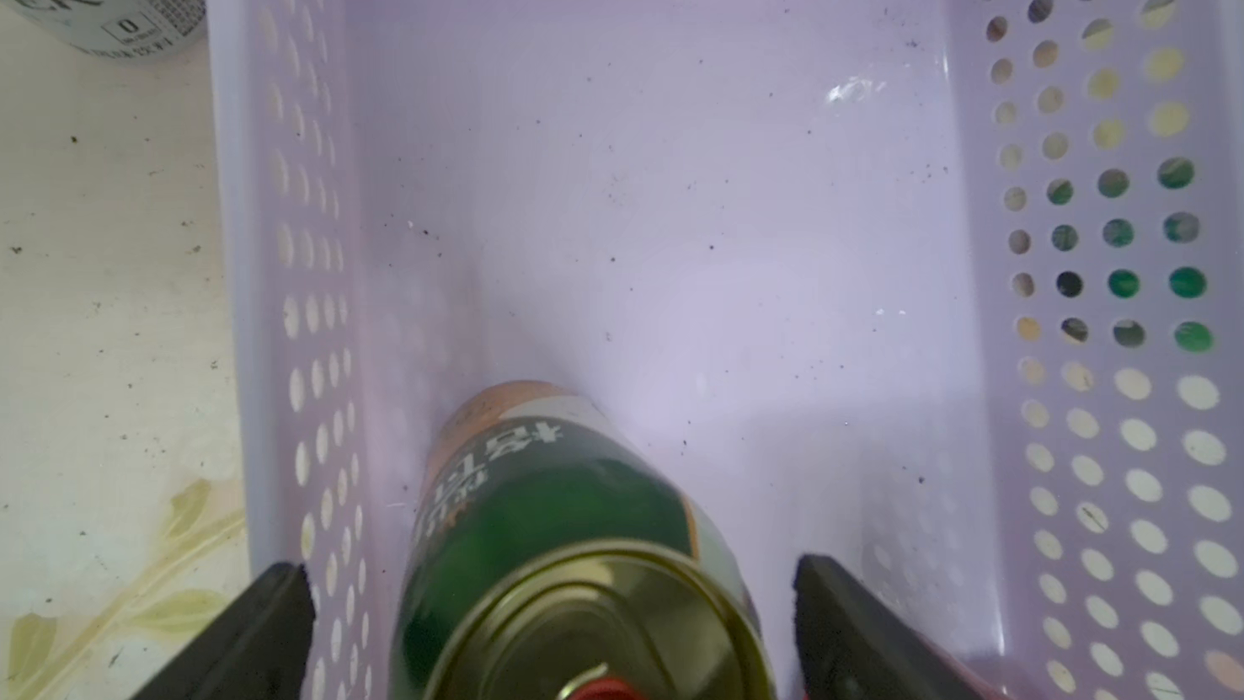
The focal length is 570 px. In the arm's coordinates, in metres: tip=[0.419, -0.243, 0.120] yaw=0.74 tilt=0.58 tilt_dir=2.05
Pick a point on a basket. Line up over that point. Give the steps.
Basket: at (627, 130)
Spot straight below the gripper: (552, 592)
Offset right in the picture ~ 0.045 m
Offset up in the picture ~ 0.108 m
Picture right, in the arm's axes = (cos(yaw), sin(yaw)) = (cos(0.74), sin(0.74)) = (0.738, 0.674)
Picture up, in the arm's axes = (-sin(yaw), cos(yaw)) = (-0.674, 0.738)
Move = offset right * picture right + offset up * picture up = 0.045 * (0.738, 0.674) + 0.108 * (-0.674, 0.738) = (-0.040, 0.110) m
New position = tip + move = (0.419, -0.243) + (-0.040, 0.110) = (0.379, -0.133) m
Length of the move = sqrt((-0.040)**2 + 0.110**2) = 0.117 m
Lined up already (within 0.02 m)? 0.117 >= 0.02, so no
